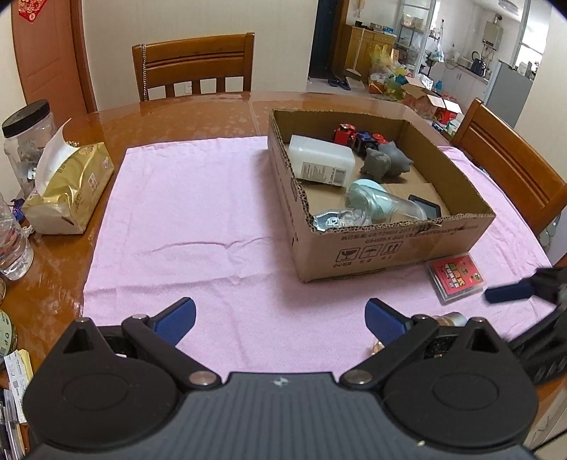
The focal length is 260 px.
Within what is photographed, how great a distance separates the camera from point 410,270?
0.28m

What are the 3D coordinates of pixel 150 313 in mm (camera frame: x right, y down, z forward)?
(-120, 70, 215)

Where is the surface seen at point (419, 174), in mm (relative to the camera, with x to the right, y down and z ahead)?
(230, -106, 385)

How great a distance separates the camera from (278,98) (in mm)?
561

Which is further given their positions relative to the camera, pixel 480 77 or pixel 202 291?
pixel 480 77

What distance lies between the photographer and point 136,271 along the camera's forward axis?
24.1 centimetres

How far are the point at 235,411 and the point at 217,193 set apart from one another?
301 mm

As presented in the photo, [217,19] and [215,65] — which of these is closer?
[215,65]

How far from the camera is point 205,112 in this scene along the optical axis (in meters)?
0.48

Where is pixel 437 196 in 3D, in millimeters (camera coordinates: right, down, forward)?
(236, -63, 344)

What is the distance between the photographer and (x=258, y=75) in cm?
179.4

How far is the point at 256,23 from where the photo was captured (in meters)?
1.44

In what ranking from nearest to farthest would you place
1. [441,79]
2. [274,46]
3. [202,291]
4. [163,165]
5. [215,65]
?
[202,291], [163,165], [215,65], [274,46], [441,79]

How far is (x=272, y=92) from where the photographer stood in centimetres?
58.4

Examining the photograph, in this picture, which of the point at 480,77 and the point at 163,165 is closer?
the point at 163,165

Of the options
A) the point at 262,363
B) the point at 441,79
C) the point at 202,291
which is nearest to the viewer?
the point at 262,363

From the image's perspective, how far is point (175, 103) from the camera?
0.51 meters

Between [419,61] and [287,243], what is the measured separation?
4222mm

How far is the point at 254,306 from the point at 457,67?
5.21 m

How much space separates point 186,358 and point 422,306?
256 millimetres

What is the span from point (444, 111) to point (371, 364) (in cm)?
363.6

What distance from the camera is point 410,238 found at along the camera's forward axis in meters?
0.23

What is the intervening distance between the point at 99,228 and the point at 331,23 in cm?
421.8
